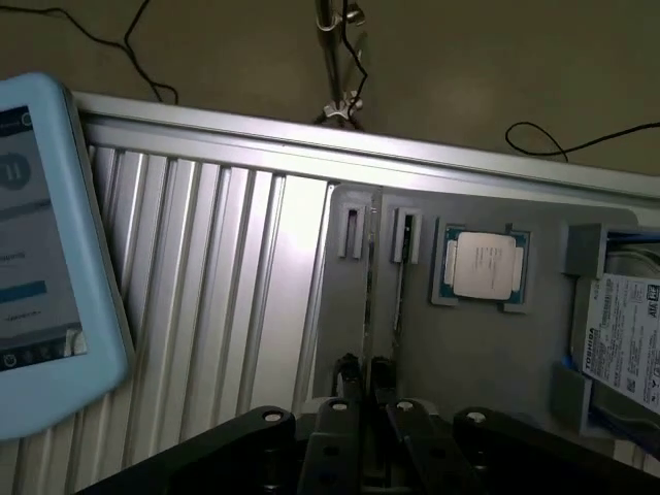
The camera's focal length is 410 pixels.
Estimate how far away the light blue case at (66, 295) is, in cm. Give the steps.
Physical size ≈ 21.4 cm
Opposite edges: (66, 89), (66, 418)
Size in pixels = 418 − 89 = 329 px
Depth = focal length × physical size / size in pixels = 410 × 21.4 / 329 = 26.7 cm
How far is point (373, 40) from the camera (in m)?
1.161
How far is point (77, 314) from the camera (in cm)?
25.7
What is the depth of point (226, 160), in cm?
28.7
